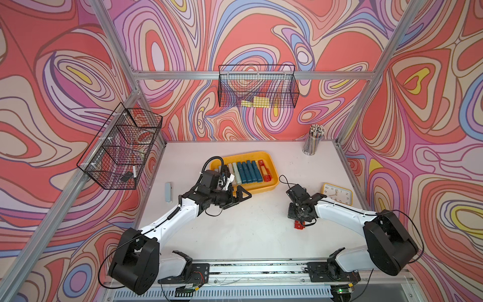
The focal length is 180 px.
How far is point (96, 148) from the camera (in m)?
0.687
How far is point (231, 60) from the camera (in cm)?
88.5
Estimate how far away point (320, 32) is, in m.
0.801
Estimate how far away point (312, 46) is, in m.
0.848
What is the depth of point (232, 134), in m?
1.236
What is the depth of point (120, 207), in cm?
83.9
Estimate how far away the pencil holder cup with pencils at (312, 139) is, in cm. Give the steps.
Edges: (307, 154), (318, 124)
Physical size ≈ 19.9 cm
Size in the image = sqrt((318 - 307)^2 + (154 - 124)^2) = 32 px
Distance from the camera = focal length * physical size / size in the image = 180 * 19.9 / 32 = 111.9 cm
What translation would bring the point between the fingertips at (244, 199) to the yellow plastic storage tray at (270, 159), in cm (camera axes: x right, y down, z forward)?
14.9, -17.5, 25.2
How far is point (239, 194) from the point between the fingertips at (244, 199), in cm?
10.2
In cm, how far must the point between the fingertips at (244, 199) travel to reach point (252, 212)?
15.3
